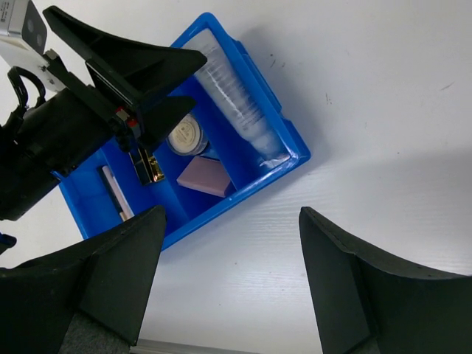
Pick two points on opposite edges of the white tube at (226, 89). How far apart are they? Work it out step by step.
True span ≈ 16.0 cm
Edge pixels: (193, 38), (271, 159)
Span in pixels = √((271 − 193)² + (159 − 38)²) = 144 px
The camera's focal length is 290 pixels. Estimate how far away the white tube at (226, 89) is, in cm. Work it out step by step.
Depth = focal length × true span / span in pixels = 290 × 16.0 / 144 = 32.2 cm
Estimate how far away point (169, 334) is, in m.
0.488
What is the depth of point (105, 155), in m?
0.433
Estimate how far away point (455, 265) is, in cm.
31.1
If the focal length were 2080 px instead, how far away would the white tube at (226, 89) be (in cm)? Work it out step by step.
Depth = focal length × true span / span in pixels = 2080 × 16.0 / 144 = 231.1 cm
